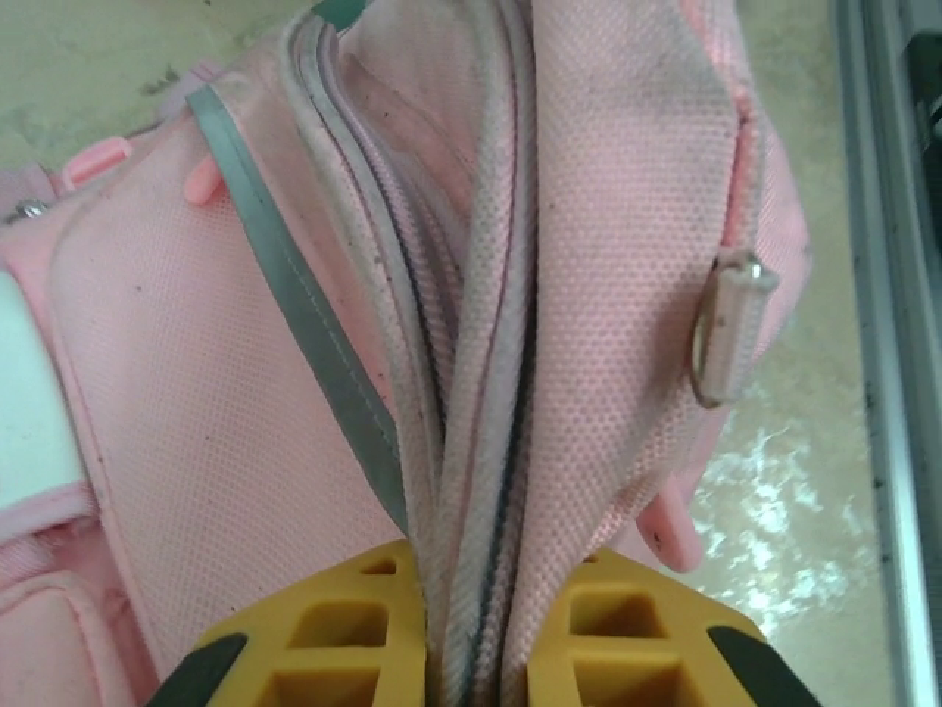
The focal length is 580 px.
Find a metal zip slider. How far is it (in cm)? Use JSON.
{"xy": [741, 286], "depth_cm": 6.1}
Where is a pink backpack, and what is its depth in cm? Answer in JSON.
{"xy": [564, 312], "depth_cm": 6.6}
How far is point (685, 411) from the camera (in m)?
0.068
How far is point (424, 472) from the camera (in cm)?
7.7
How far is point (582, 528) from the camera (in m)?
0.065
